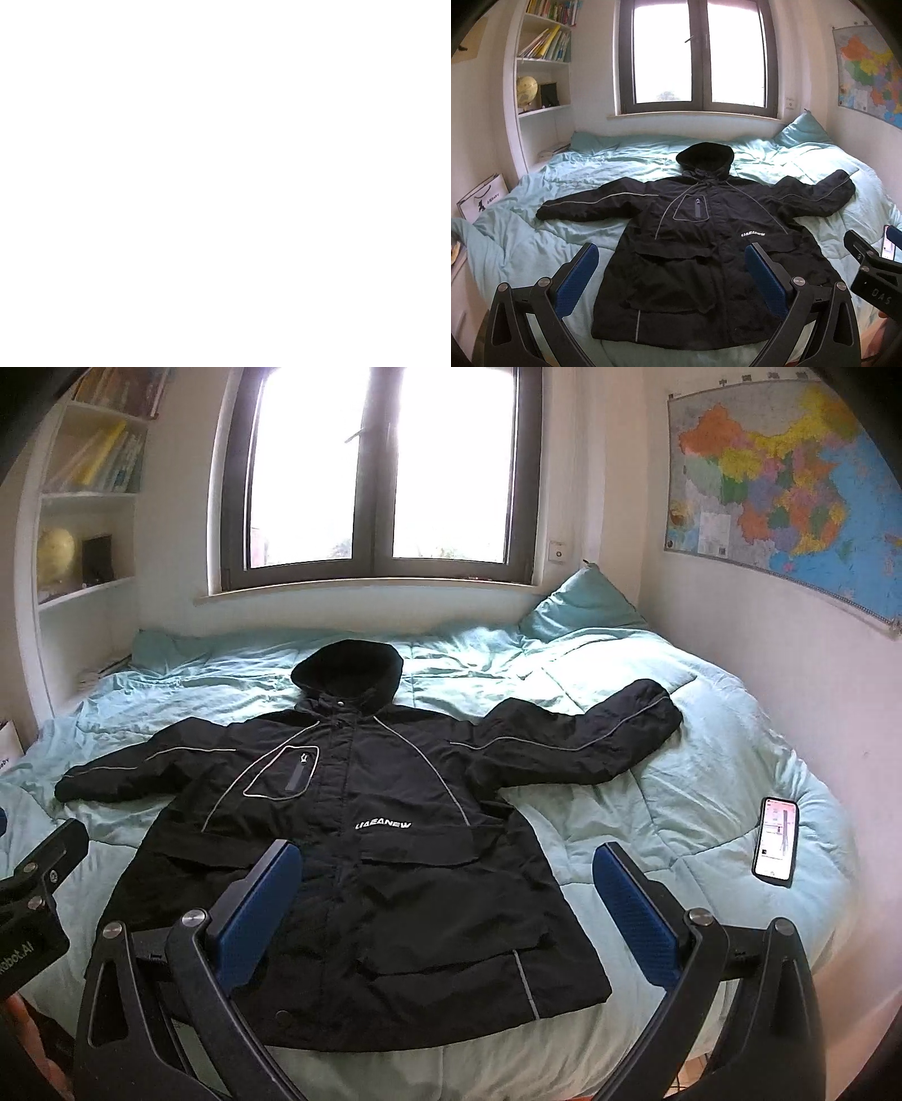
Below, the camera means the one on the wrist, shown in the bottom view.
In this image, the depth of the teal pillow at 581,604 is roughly 101.0 cm.
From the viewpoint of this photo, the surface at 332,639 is 111.3 cm away.
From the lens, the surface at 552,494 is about 99.9 cm away.
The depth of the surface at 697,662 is 63.6 cm.
